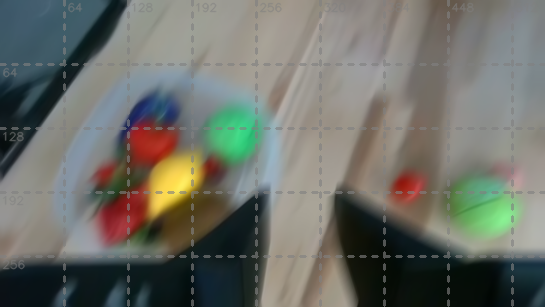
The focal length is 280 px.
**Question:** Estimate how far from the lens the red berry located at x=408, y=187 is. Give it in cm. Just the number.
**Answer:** 25.6

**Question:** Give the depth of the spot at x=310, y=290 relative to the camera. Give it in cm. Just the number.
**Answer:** 24.5

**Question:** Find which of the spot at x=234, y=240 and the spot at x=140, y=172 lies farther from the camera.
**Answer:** spot at x=140, y=172

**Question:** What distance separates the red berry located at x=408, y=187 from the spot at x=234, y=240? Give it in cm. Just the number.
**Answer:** 23.2

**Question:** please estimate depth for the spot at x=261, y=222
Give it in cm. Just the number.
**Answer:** 8.2

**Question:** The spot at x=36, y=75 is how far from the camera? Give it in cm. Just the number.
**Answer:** 29.9

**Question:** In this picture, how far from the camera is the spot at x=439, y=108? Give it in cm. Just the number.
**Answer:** 30.1

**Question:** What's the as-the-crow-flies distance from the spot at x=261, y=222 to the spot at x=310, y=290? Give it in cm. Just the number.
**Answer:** 19.4

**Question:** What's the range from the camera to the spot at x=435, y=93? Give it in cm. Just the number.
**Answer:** 30.7

